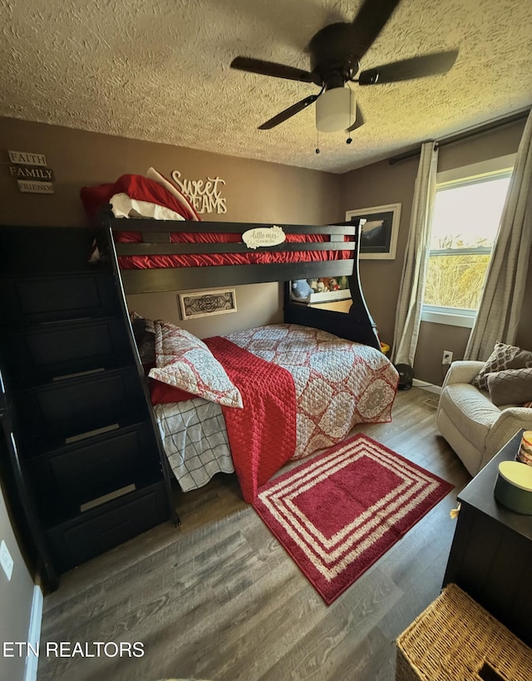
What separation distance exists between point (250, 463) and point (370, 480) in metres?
0.83

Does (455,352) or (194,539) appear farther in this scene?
(455,352)

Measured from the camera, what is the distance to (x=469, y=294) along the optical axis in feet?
8.38

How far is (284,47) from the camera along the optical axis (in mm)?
1261

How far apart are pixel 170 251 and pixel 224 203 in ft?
5.08

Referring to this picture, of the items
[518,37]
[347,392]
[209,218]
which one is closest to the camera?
[518,37]

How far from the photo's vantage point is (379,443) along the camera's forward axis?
2.12m

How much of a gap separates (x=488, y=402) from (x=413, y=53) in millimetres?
2078

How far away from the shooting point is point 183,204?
1481 millimetres

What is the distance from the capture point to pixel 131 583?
1.27 meters

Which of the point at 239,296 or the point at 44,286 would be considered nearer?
the point at 44,286

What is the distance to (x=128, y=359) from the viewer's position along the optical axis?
1636mm

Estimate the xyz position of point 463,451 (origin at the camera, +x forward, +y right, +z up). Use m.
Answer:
(1.83, 1.36, -0.76)

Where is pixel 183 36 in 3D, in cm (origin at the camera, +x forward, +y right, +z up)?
(116, -36, 132)

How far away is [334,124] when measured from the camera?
133 centimetres

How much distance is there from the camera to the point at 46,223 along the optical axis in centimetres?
195

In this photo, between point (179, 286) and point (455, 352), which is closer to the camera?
point (179, 286)

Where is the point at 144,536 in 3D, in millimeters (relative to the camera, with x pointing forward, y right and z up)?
(1493, -684, -1100)

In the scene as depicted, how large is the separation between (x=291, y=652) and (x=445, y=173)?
3466 mm

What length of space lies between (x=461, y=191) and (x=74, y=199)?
10.9 ft

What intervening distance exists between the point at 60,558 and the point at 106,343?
3.58 feet

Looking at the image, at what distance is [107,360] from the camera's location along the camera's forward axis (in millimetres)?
1636

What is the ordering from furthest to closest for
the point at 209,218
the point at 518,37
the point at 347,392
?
the point at 209,218
the point at 347,392
the point at 518,37
